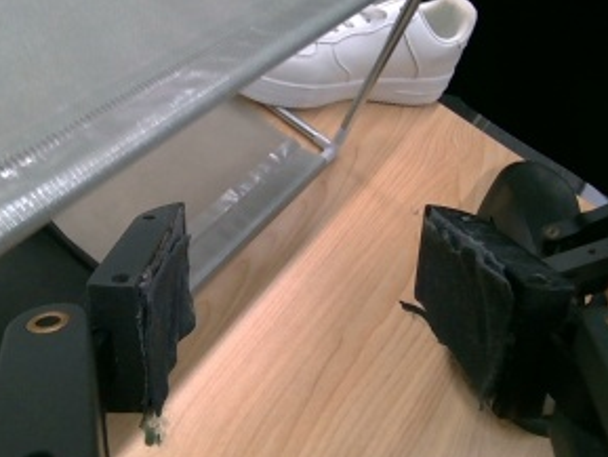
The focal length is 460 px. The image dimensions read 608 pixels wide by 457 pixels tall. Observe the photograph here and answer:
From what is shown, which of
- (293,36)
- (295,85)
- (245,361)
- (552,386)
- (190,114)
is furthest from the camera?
(295,85)

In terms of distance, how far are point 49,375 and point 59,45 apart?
15.3cm

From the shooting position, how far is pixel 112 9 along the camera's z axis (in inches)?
7.30

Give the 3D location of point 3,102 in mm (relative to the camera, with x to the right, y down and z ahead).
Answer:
(-101, -43, 144)

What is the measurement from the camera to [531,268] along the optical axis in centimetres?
8.0

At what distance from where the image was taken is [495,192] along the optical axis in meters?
0.432

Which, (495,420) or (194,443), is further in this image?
(495,420)

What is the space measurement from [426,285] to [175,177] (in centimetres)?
30.7

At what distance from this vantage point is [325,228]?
403 millimetres

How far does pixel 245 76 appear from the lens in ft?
0.583

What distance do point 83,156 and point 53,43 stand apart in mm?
63

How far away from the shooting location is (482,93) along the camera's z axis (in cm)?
70.0

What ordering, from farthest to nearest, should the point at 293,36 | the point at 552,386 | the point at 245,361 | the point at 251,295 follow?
the point at 251,295 > the point at 245,361 > the point at 293,36 > the point at 552,386

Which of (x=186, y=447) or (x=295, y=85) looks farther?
(x=295, y=85)

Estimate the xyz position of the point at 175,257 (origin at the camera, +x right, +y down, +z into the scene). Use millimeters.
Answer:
(-25, 6, 88)

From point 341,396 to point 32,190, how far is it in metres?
0.259

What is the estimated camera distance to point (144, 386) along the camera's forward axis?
7.5 cm

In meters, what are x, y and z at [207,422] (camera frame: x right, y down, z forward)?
(-0.062, 0.124, 0.286)

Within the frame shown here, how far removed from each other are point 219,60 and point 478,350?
5.73 inches

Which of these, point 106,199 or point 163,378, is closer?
point 163,378

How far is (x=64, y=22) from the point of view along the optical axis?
173mm

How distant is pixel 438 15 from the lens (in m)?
0.478

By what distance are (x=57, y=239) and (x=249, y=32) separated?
0.589ft
